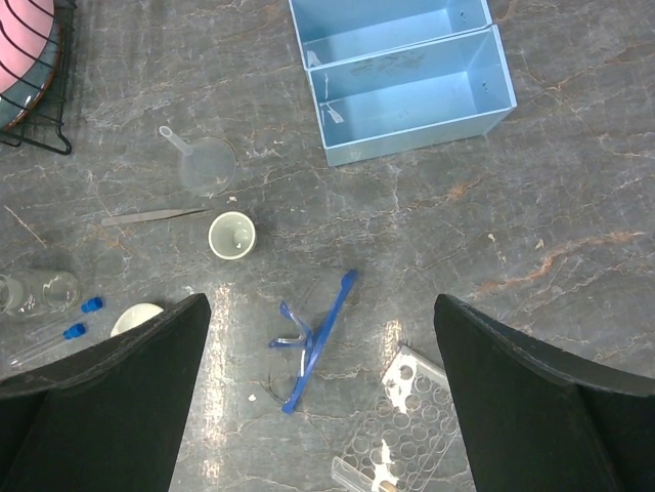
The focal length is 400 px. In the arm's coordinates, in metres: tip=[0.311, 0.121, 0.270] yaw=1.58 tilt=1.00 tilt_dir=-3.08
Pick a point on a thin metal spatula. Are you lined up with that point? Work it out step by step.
Thin metal spatula: pixel (160, 214)
Going straight down, the gripper lands at: (342, 300)
Offset right in the image ≈ -0.191 m
Offset up in the image ≈ 0.091 m
Image right, in the arm's axes = (cos(yaw), sin(yaw)) = (cos(1.58), sin(1.58)) = (-0.009, 1.000)
Image up, in the arm's axes = (-sin(yaw), cos(yaw)) = (-1.000, -0.009)
Move = offset right × image right + offset up × image up = -0.191 × (-0.009, 1.000) + 0.091 × (-1.000, -0.009) = (-0.089, -0.192) m
Target = tip + move = (0.311, 0.121) + (-0.089, -0.192) = (0.222, -0.071) m
Distance to move = √((-0.089)² + (-0.192)²) = 0.212 m
Lined up (within 0.02 m)? 0.212 ≥ 0.02, so no
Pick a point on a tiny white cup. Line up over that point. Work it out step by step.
Tiny white cup: pixel (232, 235)
Going straight down, the gripper lands at: (342, 300)
Offset right in the image ≈ -0.108 m
Offset up in the image ≈ 0.065 m
Image right, in the arm's axes = (cos(yaw), sin(yaw)) = (cos(1.58), sin(1.58)) = (-0.009, 1.000)
Image up, in the arm's axes = (-sin(yaw), cos(yaw)) = (-1.000, -0.009)
Move = offset right × image right + offset up × image up = -0.108 × (-0.009, 1.000) + 0.065 × (-1.000, -0.009) = (-0.064, -0.109) m
Target = tip + move = (0.311, 0.121) + (-0.064, -0.109) = (0.247, 0.012) m
Distance to move = √((-0.064)² + (-0.109)²) = 0.126 m
Lined up before the move (within 0.02 m)? 0.126 ≥ 0.02, so no
